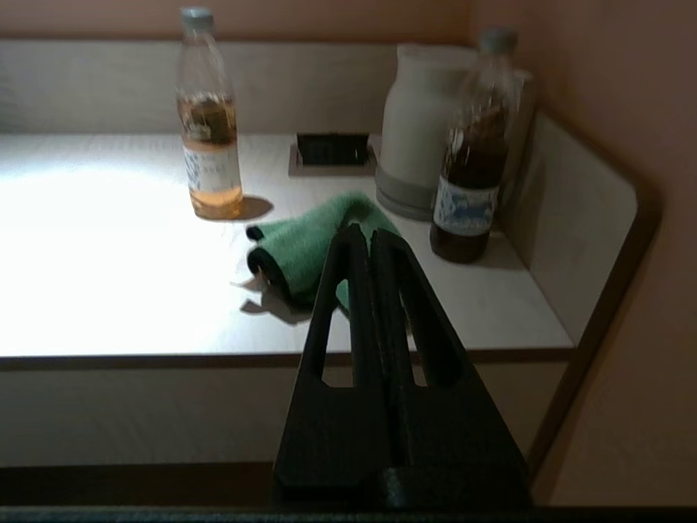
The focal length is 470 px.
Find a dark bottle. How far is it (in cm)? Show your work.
Location: (476, 136)
Edge pixels: (447, 138), (507, 150)
Span in the image = sqrt((507 - 447)^2 + (150 - 138)^2) = 61 px
Physical span: about 5.8 cm
Distance from the camera = focal length * physical span / span in the image = 470 * 5.8 / 61 = 44.7 cm
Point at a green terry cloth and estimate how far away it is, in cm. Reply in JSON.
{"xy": [286, 256], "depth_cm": 42.0}
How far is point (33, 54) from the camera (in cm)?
73.3
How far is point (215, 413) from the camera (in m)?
0.442
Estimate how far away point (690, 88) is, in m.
0.312
